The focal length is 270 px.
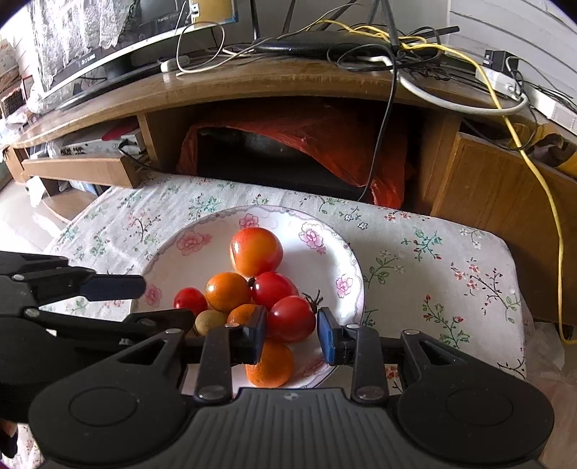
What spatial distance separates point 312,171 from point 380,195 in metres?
0.104

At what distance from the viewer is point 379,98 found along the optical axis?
8.81 inches

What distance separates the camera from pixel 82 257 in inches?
10.26

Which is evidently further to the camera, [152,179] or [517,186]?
[152,179]

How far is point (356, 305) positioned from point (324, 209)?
13.7cm

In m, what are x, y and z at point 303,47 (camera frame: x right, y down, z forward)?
(0.018, -0.276, 0.288)

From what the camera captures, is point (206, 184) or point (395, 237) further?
point (206, 184)

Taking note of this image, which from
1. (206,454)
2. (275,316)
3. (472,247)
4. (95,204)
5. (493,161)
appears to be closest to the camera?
(206,454)

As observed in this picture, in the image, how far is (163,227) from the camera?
29.0 cm

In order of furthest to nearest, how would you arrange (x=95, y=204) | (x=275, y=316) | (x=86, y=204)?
(x=86, y=204) → (x=95, y=204) → (x=275, y=316)

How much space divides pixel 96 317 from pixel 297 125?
0.333 metres

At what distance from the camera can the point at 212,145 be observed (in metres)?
0.386

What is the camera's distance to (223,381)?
0.062 metres

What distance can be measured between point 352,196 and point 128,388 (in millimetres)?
325

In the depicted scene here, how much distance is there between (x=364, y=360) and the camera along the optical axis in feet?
0.239

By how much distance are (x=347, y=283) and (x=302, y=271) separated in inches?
1.71

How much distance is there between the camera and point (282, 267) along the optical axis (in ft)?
0.746

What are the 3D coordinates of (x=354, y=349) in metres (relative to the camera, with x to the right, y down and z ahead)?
(0.023, 0.036, 0.093)

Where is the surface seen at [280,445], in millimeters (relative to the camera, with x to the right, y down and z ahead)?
(-2, 37, 41)

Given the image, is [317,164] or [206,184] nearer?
[206,184]

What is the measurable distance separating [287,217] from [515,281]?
231mm

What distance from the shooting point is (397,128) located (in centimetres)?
40.2

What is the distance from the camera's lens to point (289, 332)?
0.134 metres
